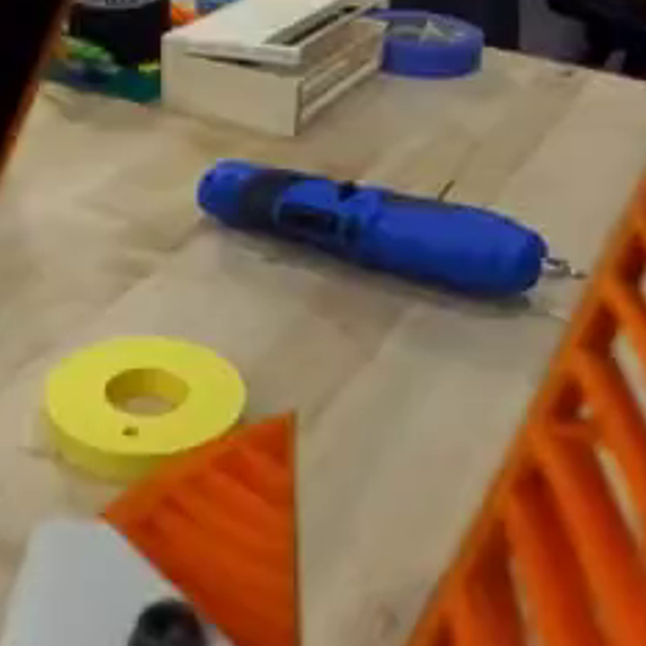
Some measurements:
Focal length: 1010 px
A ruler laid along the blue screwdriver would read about 21.1 cm.
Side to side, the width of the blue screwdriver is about 4.3 cm.
